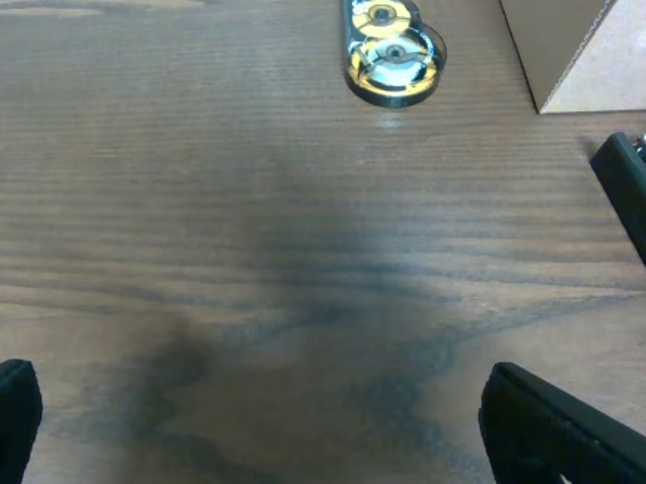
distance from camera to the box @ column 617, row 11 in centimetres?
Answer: around 16.6 cm
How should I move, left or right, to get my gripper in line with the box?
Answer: right
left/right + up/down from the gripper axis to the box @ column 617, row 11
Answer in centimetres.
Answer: 12.6 cm right, 6.4 cm up
